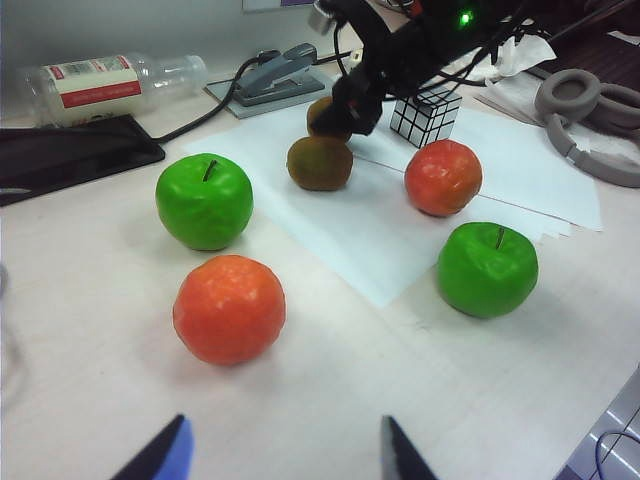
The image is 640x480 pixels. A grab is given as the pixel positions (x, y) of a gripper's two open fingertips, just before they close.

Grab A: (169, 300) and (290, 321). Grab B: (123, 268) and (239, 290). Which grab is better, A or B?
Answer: A

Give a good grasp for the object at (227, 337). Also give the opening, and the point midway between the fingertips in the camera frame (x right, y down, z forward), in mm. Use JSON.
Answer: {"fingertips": [[161, 315], [294, 308]], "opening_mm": 90, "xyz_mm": [-68, 49, 315]}

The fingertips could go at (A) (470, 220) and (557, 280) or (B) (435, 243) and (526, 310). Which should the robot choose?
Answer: B

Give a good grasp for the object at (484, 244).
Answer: [[436, 244], [537, 297]]

